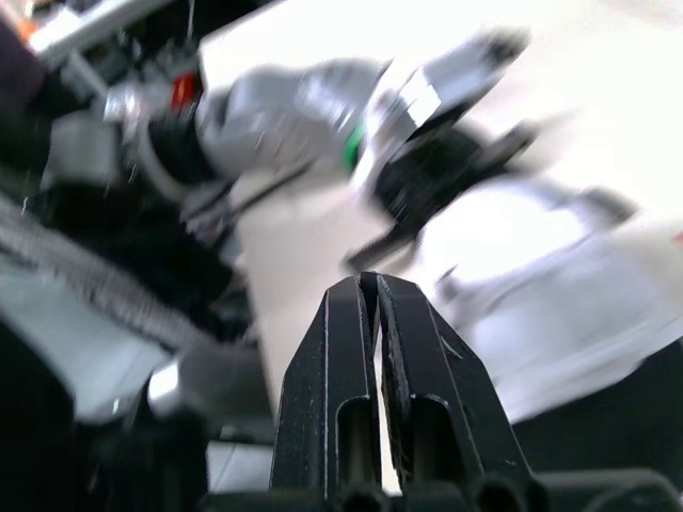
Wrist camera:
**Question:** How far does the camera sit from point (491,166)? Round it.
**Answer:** About 8 in.

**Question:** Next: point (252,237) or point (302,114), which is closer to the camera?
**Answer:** Point (302,114).

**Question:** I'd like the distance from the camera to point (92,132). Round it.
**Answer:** About 11 in.

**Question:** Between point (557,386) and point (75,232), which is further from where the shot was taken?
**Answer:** Point (75,232).

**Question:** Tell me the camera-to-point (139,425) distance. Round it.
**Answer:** About 16 in.

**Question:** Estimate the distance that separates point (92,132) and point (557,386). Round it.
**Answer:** About 13 in.

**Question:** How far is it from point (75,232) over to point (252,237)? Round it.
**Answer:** About 5 in.

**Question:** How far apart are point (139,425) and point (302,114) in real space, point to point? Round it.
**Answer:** About 14 in.

